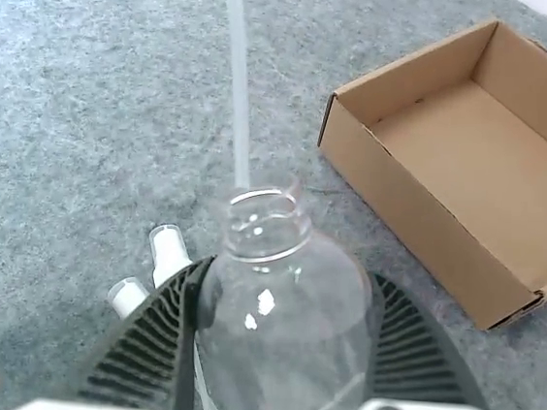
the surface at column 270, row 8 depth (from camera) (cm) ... 38.1
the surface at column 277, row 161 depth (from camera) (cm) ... 28.8
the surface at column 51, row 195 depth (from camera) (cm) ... 26.1
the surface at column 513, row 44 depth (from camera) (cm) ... 30.4
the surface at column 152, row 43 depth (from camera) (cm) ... 33.8
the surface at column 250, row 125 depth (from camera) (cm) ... 30.3
